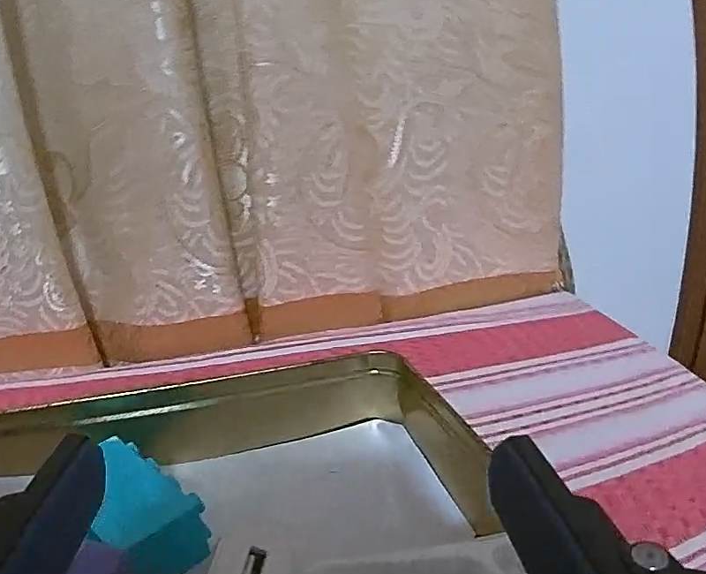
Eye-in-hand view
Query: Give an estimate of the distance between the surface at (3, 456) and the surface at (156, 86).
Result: 22.3 cm
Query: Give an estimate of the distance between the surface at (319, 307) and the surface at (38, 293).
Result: 19.8 cm
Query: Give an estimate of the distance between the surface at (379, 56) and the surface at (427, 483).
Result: 25.0 cm
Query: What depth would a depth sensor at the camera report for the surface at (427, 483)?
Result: 23.3 cm
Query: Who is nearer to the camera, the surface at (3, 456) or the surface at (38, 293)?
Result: The surface at (3, 456)
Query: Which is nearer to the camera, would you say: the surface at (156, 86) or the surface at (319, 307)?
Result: The surface at (156, 86)
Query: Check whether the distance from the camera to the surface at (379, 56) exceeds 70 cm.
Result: No
